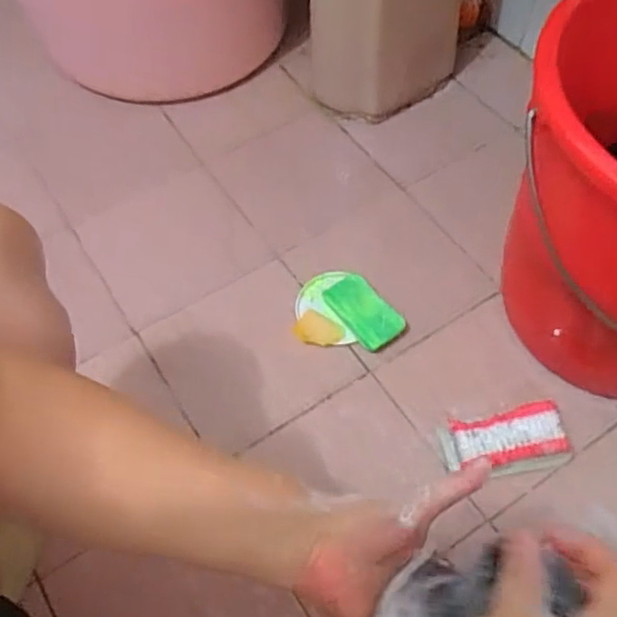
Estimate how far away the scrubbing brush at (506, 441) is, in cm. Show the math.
Edges: (444, 455), (565, 428)
Physical span across the view ≈ 13.2 cm
Apparent span = sqrt((565 - 444)^2 + (455 - 428)^2) = 124 px
Focal length ≈ 620 px
Depth = focal length * physical span / apparent span = 620 * 13.2 / 124 = 66.0 cm
